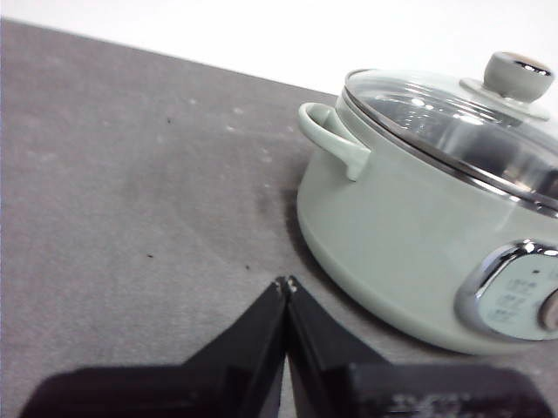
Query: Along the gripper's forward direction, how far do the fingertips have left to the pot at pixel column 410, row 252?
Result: 11.2 centimetres
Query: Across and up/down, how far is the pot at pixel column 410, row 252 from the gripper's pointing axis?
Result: 8.0 centimetres right; 4.3 centimetres down
